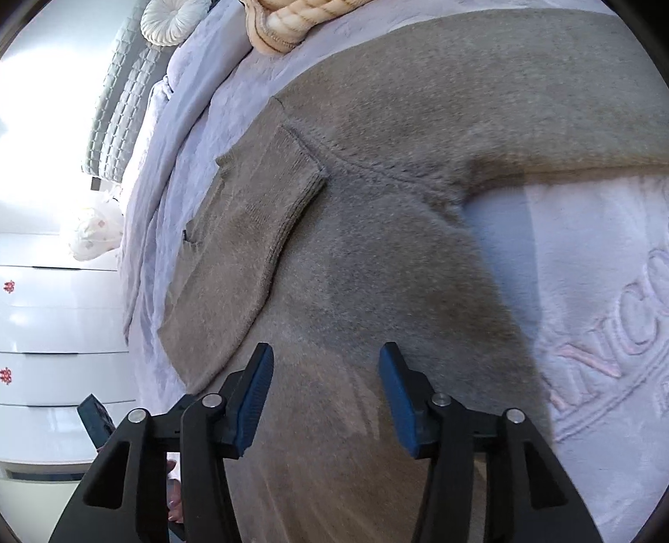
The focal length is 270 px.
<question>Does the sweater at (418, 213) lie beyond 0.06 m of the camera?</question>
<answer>yes</answer>
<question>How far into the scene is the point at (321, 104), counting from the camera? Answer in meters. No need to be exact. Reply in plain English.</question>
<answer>The point at (321, 104) is at a depth of 0.16 m.</answer>
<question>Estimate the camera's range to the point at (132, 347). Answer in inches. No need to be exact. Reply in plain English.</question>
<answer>The camera sees the point at (132, 347) at a depth of 30 in.</answer>
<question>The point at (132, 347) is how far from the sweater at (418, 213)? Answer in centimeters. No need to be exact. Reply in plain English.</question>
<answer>distance from the sweater at (418, 213) to the point at (132, 347) is roughly 109 cm</answer>
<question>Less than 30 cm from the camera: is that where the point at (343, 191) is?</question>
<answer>yes</answer>
